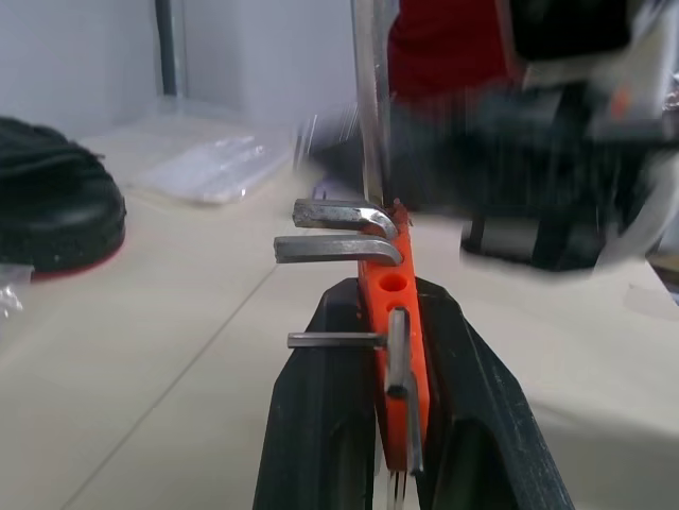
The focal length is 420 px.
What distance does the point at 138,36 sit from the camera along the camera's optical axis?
81.8 centimetres

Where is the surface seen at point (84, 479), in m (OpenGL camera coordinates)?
(-0.124, -0.108, -0.200)

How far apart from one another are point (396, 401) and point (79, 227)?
32.2 cm

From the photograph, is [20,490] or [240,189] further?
[240,189]

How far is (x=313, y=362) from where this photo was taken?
0.065m

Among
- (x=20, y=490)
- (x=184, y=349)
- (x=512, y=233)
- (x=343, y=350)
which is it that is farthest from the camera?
(x=184, y=349)

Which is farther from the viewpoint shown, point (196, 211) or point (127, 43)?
point (127, 43)

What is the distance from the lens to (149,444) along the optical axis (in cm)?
21.9

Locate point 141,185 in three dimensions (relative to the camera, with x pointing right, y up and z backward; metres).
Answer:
(-0.216, 0.078, -0.452)

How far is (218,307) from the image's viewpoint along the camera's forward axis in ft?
1.048

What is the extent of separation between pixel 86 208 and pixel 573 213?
0.334 meters

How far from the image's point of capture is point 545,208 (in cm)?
10.6

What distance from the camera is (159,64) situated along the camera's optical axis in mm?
878

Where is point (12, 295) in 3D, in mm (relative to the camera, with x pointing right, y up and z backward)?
(-234, -28, -295)

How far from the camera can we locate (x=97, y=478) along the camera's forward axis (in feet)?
0.660

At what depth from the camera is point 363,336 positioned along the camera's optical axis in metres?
0.067

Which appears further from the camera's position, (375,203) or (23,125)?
(23,125)

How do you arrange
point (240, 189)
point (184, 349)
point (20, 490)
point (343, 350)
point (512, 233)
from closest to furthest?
point (343, 350) < point (512, 233) < point (20, 490) < point (184, 349) < point (240, 189)

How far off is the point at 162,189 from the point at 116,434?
292mm

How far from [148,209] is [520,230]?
40.6 centimetres

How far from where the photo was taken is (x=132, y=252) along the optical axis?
36.7 centimetres

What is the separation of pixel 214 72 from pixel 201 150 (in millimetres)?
493

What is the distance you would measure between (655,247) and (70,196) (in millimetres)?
367
